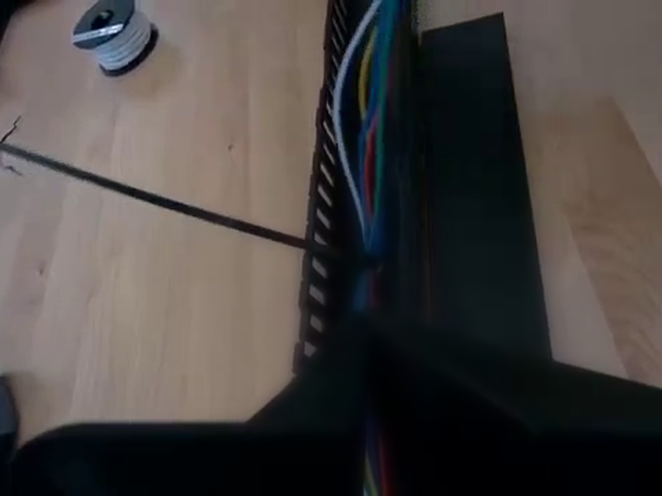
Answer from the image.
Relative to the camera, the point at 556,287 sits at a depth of 20.1cm.
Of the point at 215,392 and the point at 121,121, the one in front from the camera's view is the point at 215,392.
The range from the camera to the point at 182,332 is 26.5cm.
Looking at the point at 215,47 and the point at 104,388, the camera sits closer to the point at 104,388.
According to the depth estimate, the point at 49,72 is 46.2cm from the camera.
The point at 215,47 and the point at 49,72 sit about 21.7cm from each other.
